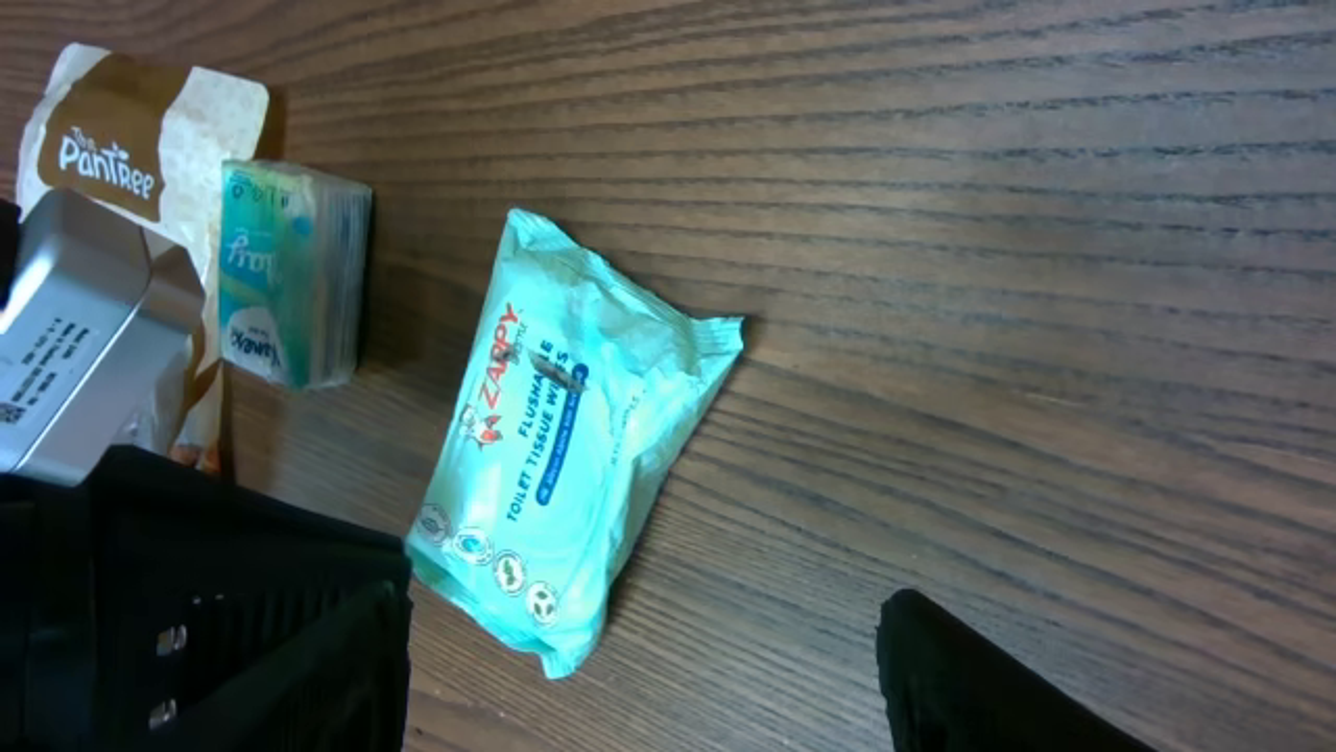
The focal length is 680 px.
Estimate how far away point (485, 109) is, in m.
0.215
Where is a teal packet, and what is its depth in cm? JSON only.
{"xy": [595, 372], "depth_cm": 18.0}
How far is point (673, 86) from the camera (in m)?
0.185
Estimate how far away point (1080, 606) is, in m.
0.158
